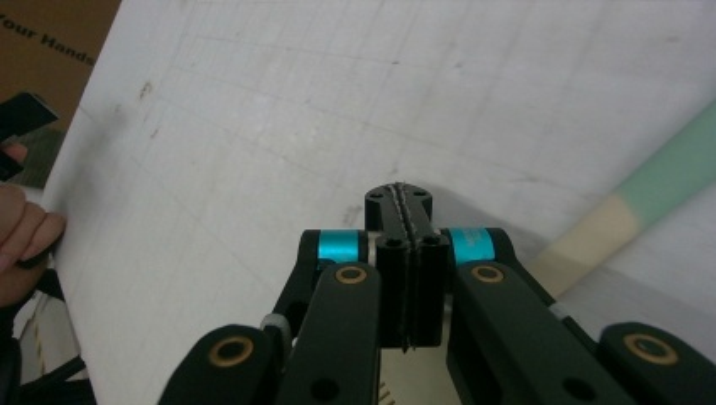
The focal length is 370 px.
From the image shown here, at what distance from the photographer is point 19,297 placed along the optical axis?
0.323m

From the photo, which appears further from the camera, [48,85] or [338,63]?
[48,85]

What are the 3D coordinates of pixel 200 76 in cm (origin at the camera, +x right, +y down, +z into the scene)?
(-9.7, -7.6, 22.3)

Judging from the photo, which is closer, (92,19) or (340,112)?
(340,112)

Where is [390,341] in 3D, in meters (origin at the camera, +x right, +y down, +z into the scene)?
(0.006, 0.026, 0.069)

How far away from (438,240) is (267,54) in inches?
5.98

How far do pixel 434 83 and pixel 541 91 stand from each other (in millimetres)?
33

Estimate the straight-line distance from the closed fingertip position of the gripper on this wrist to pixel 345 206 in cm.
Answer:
2.0

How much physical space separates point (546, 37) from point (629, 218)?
0.052 m

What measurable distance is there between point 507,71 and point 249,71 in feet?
0.441

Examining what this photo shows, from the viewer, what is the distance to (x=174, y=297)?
0.180 metres

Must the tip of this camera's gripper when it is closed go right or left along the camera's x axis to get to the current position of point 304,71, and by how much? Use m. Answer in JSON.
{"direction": "left", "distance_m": 0.032}

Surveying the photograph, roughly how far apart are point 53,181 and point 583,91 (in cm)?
48.2

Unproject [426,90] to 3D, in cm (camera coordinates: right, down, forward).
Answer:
(2.2, -3.6, 11.7)

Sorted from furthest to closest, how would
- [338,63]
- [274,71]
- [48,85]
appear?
[48,85]
[274,71]
[338,63]

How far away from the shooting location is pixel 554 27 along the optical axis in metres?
0.097

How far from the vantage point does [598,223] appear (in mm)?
80

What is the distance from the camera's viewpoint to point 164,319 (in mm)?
181

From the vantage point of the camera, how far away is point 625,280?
0.245 feet

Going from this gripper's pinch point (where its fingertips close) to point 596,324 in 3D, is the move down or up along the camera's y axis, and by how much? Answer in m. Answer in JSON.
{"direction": "down", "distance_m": 0.019}

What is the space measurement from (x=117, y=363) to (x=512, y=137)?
22.9cm

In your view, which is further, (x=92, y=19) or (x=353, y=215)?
(x=92, y=19)

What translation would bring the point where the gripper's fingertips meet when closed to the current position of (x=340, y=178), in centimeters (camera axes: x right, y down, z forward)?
(-1.5, -1.5, 1.9)

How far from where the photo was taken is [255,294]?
14.4cm

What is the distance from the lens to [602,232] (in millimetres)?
79

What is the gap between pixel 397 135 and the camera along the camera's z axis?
0.393ft

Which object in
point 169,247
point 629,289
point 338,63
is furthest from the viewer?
point 169,247
